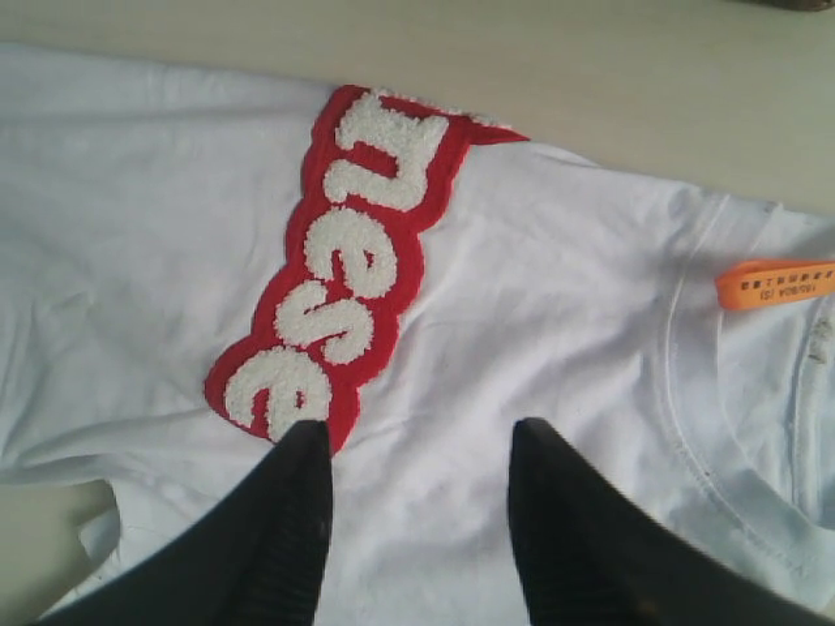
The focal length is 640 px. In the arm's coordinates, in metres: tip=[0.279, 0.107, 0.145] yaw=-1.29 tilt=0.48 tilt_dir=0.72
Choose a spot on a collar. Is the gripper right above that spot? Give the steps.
Collar: pixel (693, 378)
Where the gripper would land: (488, 398)
Error right in the picture ~ 0.078 m
Error up in the picture ~ 0.011 m
Picture right, in the arm's axes = (cos(yaw), sin(yaw)) = (cos(-1.29), sin(-1.29)) = (0.277, -0.961)
Picture up, in the arm's axes = (-sin(yaw), cos(yaw)) = (0.961, 0.277)
Move = error right * picture right + error up * picture up = 0.078 * (0.277, -0.961) + 0.011 * (0.961, 0.277) = (0.032, -0.072) m
Target = tip + move = (0.279, 0.107) + (0.032, -0.072) = (0.311, 0.035) m
Distance to move = sqrt(0.032**2 + (-0.072)**2) = 0.079 m
Lined up (within 0.02 m)? 0.079 >= 0.02, so no
